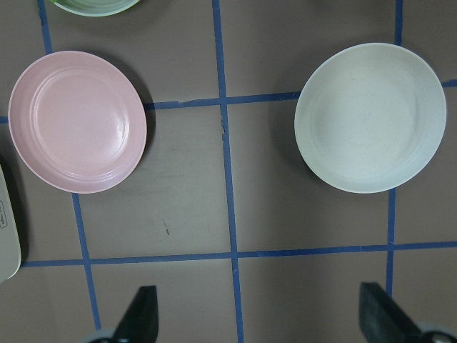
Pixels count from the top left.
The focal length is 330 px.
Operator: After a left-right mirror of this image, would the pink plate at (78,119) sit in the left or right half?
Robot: right
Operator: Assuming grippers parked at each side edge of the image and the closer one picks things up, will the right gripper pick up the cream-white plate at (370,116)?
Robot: yes
